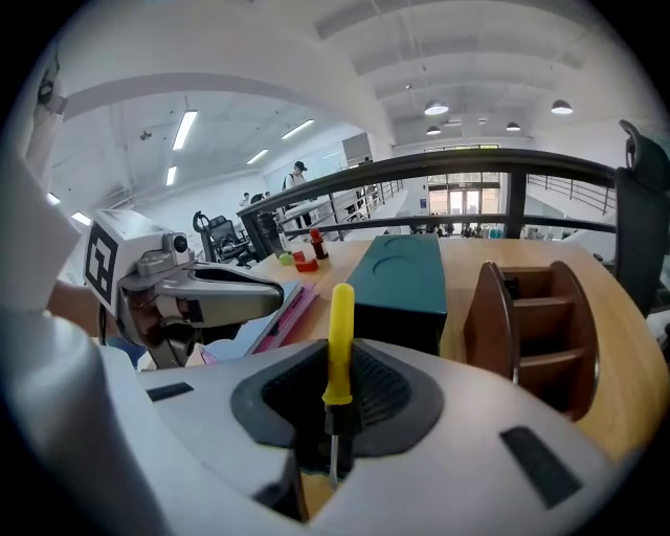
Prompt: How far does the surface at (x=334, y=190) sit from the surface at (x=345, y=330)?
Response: 25.7 inches

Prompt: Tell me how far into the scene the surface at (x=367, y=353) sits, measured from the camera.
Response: 3.3 inches

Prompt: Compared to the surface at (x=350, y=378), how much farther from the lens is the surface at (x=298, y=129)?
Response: 147.6 inches

